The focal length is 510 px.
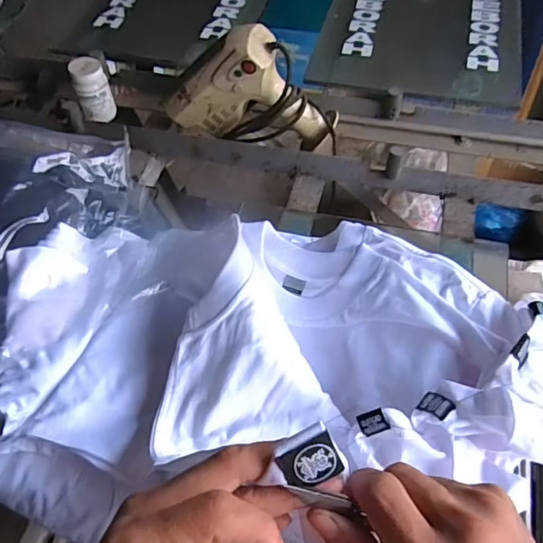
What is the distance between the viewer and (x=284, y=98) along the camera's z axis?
2.716 feet

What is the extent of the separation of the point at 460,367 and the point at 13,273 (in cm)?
49.4

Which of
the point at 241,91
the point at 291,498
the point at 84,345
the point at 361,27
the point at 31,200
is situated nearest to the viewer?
the point at 291,498

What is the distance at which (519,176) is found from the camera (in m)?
1.687

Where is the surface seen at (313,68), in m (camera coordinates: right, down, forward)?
(0.085, -0.404, 1.046)

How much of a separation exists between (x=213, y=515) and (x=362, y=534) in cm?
7.6

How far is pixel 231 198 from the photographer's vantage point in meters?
2.304

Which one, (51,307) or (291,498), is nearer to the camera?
(291,498)

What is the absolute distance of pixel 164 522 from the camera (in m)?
0.199

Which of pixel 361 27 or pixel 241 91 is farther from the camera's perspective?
pixel 361 27

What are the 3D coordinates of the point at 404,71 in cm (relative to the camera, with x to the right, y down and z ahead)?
(26.1, -39.0, 101.8)

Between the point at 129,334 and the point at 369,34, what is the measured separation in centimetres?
84.7

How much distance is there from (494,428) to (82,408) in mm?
384

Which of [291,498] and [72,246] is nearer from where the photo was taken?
[291,498]

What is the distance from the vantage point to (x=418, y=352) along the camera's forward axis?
19.24 inches

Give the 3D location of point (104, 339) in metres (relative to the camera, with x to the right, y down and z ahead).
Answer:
(-0.186, 0.077, 0.561)

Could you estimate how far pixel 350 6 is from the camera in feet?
3.807

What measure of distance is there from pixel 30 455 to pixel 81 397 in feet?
0.234

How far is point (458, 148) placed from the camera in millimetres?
879

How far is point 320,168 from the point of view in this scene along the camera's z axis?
84.5 cm

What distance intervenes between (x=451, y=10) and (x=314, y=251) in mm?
834

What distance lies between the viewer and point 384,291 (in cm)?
53.2

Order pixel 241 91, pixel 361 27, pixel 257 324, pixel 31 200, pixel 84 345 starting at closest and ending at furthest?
pixel 257 324
pixel 84 345
pixel 31 200
pixel 241 91
pixel 361 27
